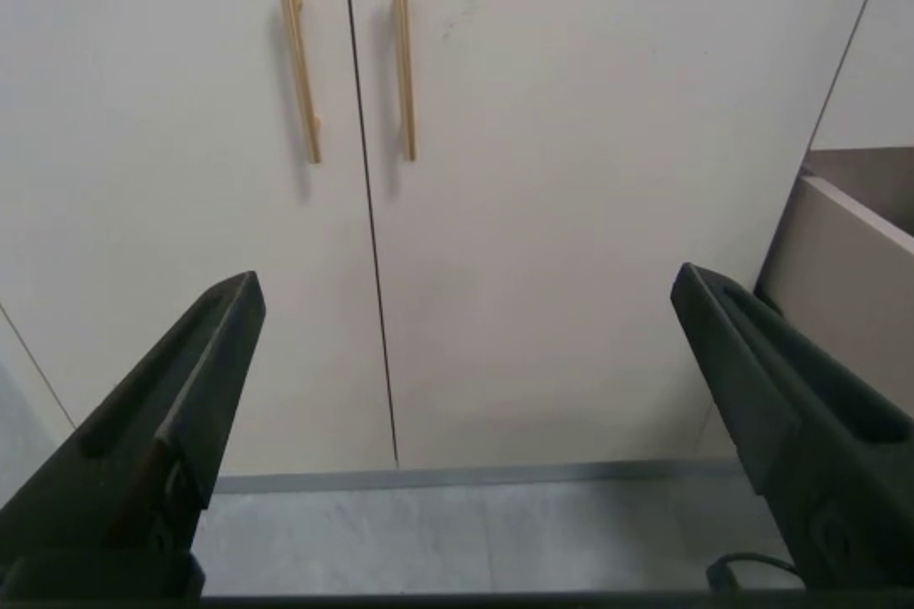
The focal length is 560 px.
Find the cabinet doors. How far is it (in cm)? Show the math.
Pixel: (567, 220)
Opposite edges: (374, 233), (772, 233)
Apparent size = 772 - 374 = 398 px
Physical size ~ 40.1 cm
Distance = focal length * physical size / apparent size = 560 * 40.1 / 398 = 56.4 cm
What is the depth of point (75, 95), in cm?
46.4
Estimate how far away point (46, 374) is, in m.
0.650
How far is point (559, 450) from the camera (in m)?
0.745
